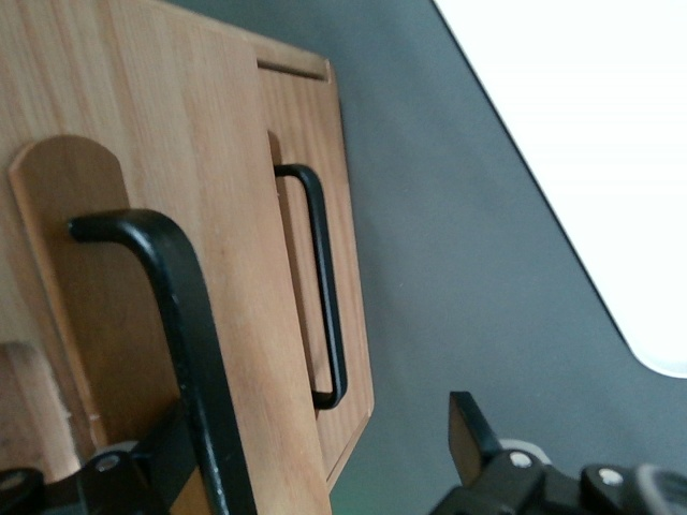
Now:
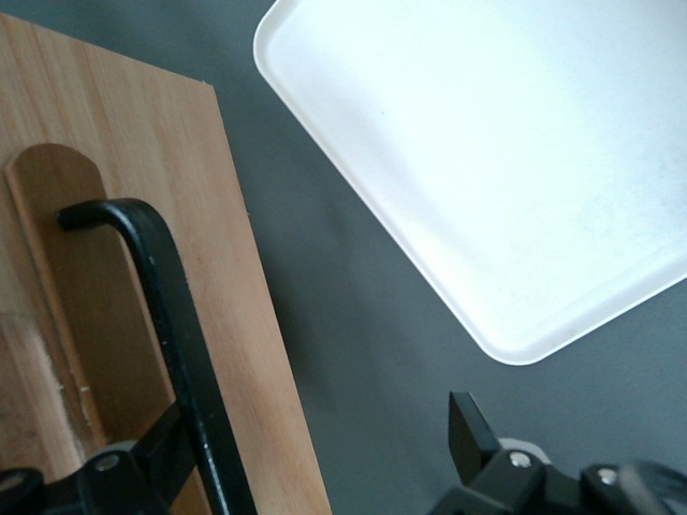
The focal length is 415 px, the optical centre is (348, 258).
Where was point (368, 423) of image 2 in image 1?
hidden
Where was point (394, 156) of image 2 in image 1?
[579, 113]
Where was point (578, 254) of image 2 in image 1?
out of view
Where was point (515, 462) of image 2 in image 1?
on the gripper
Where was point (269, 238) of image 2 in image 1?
[391, 189]
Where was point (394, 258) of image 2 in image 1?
[544, 234]
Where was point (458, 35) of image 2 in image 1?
out of view
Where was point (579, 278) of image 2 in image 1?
out of view
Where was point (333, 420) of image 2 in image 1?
[424, 393]
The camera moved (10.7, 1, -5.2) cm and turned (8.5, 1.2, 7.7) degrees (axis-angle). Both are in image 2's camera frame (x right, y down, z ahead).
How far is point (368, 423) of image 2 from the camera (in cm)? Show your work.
Same point in image 1: hidden, so can't triangulate
Depth by eye: about 43.1 cm
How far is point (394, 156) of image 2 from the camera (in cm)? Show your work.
Same point in image 1: (579, 113)
Lens distortion: small
Corrected for the turn = (579, 113) rotated by (-8.5, -1.2, -7.7) degrees = (542, 153)
Shift in x = 542 - 394 = 148 px
Pixels from centre = 542 - 348 = 194 px
Depth = (focal length * move right - pixels from centre * move ahead) / shift = (415 * 10.7 - 194 * (-5.2)) / 148 = (4440.5 - (-1008.8)) / 148 = 5449.3 / 148 = 36.8 cm
